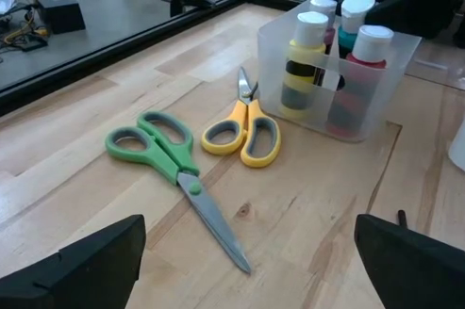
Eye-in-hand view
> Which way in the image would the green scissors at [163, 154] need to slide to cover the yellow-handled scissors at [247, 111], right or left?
right
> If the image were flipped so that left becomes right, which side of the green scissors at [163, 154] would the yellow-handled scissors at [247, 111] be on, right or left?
left
